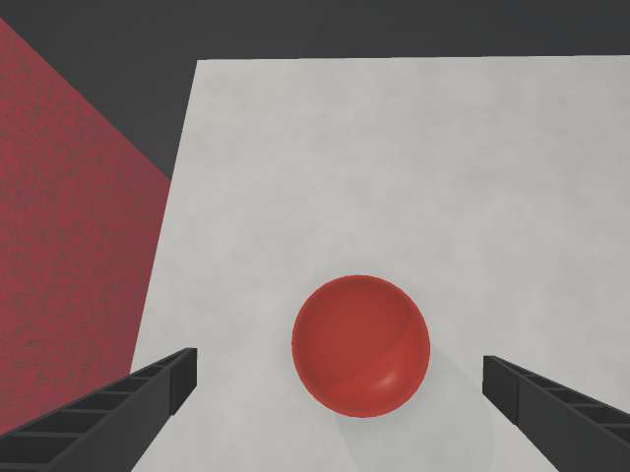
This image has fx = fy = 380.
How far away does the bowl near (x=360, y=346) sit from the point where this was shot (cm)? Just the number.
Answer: 40.0
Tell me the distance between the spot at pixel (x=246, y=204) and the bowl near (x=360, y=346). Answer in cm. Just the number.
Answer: 21.8
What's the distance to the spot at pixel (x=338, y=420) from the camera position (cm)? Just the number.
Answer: 38.4
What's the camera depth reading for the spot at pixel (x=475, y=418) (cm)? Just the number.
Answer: 37.2
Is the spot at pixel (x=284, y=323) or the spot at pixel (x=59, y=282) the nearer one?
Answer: spot at pixel (x=284, y=323)
